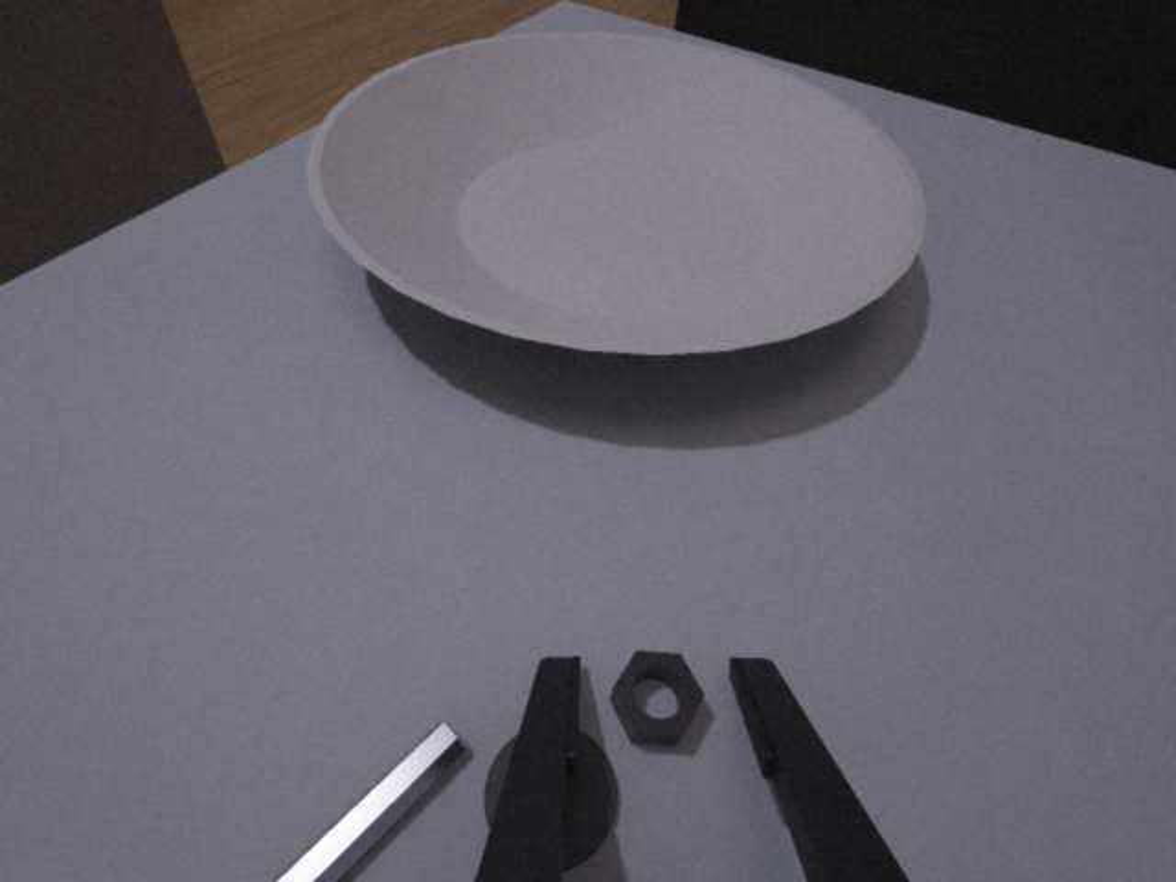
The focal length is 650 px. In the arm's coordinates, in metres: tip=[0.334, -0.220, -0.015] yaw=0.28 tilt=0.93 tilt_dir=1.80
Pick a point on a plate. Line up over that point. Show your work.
Plate: pixel (616, 193)
Where the gripper would land if it went straight down: (652, 671)
Gap right in the image ~ -0.005 m
Gap up in the image ~ 0.147 m
Image right, in the arm's axes = (cos(yaw), sin(yaw)) = (cos(0.28), sin(0.28)) = (0.961, 0.276)
Image up, in the arm's axes = (-sin(yaw), cos(yaw)) = (-0.276, 0.961)
Move = gap right * image right + gap up * image up = -0.005 * (0.961, 0.276) + 0.147 * (-0.276, 0.961) = (-0.045, 0.140) m
New position = tip + move = (0.334, -0.220) + (-0.045, 0.140) = (0.289, -0.080) m
Distance to move = sqrt((-0.045)**2 + 0.140**2) = 0.147 m
Lined up already (within 0.02 m)? 0.147 >= 0.02, so no
